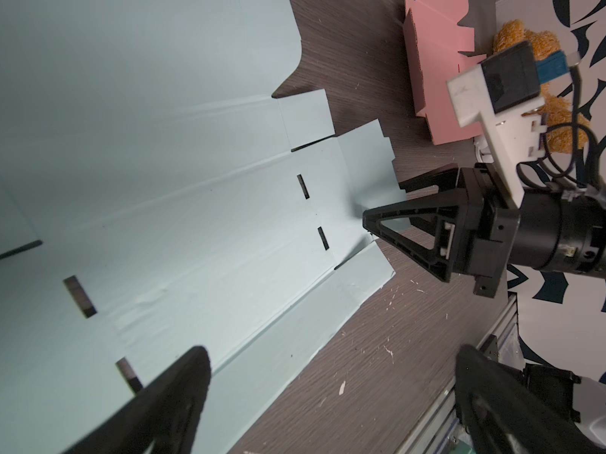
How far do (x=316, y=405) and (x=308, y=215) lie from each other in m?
0.16

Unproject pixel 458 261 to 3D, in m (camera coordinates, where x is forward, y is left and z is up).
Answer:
(0.172, -0.112, -0.023)

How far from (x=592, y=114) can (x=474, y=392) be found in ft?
2.46

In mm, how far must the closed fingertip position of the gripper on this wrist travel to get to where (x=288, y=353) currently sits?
116

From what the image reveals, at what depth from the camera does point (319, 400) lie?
0.755 ft

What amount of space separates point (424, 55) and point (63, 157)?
1.293 feet

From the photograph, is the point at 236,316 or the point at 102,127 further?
the point at 236,316

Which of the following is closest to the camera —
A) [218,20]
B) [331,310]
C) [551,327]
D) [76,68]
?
[76,68]

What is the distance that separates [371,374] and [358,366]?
26mm

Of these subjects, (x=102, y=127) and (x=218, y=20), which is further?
(x=218, y=20)

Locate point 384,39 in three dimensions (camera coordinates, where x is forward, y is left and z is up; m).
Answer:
(0.277, -0.094, 0.203)

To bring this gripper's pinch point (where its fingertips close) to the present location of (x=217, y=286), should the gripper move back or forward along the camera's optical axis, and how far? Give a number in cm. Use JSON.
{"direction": "forward", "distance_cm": 7.9}

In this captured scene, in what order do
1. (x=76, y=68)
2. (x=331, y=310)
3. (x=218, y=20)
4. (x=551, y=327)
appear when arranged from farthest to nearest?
(x=551, y=327) > (x=331, y=310) > (x=218, y=20) > (x=76, y=68)

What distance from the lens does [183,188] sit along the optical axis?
0.16 metres

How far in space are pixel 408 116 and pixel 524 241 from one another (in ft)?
0.68

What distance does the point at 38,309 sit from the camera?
0.424ft

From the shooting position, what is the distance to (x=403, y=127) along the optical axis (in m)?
0.30

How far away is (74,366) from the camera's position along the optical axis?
0.14 meters

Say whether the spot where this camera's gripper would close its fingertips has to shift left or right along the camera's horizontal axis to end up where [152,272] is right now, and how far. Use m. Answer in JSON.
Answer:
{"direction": "left", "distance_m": 0.093}

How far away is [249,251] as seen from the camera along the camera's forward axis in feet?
0.61

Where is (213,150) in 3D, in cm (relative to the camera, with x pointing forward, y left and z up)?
(17.1, 5.7, 4.7)

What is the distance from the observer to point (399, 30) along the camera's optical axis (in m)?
0.29

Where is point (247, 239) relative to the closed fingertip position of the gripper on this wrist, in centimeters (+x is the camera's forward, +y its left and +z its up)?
(9.1, 4.8, 3.9)

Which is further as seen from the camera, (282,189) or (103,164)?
(282,189)

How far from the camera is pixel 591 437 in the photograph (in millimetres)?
304

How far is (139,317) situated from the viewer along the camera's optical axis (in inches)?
5.96

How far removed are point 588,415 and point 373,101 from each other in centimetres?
47.5
